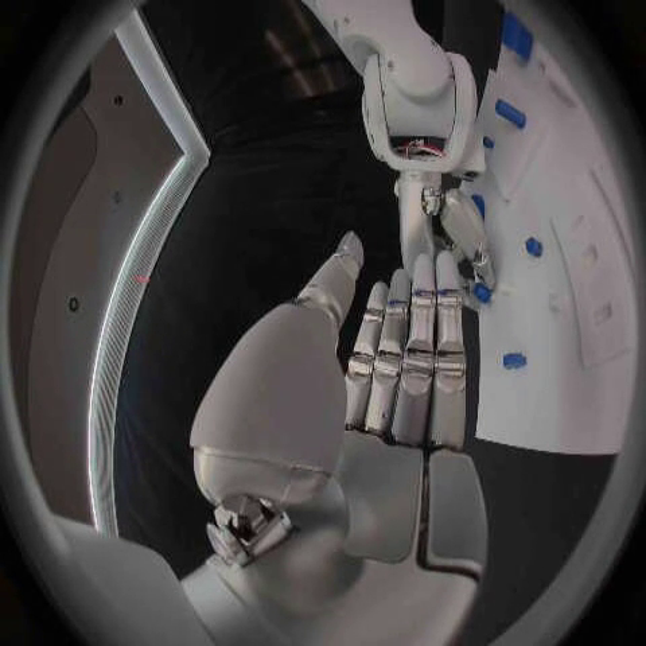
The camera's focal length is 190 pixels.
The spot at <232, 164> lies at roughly 106.3 centimetres from the camera.
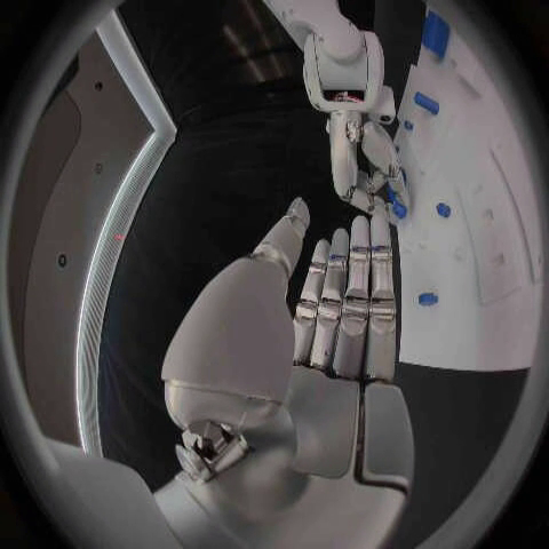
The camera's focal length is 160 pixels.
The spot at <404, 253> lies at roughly 21.3 centimetres from the camera.
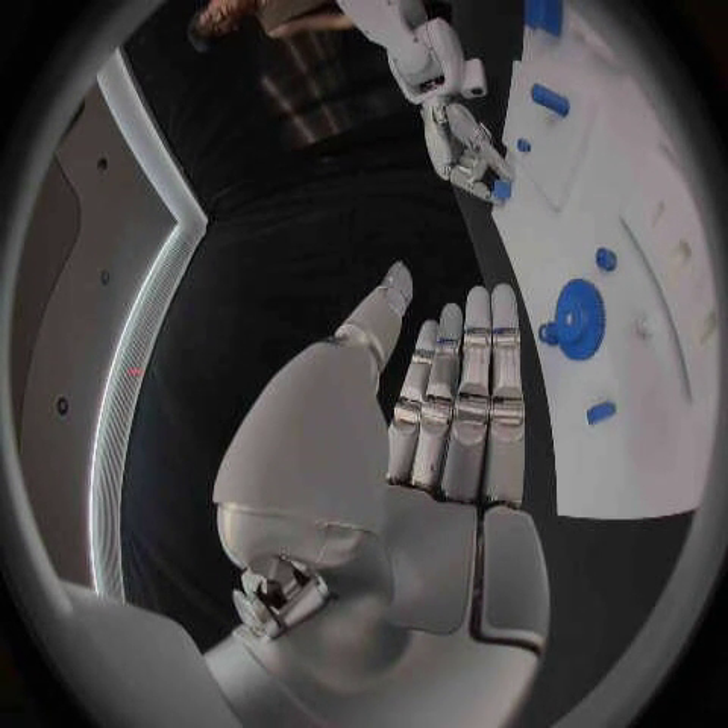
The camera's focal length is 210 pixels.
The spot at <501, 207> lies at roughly 23.8 centimetres from the camera.
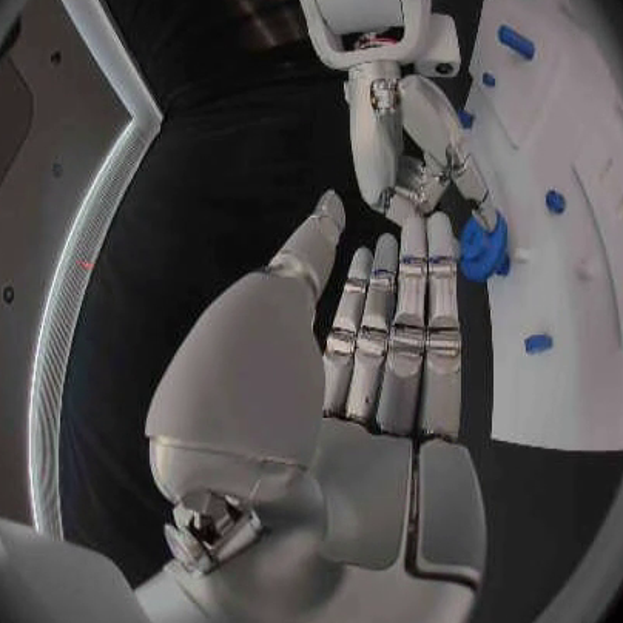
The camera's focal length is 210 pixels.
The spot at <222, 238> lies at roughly 70.8 centimetres from the camera.
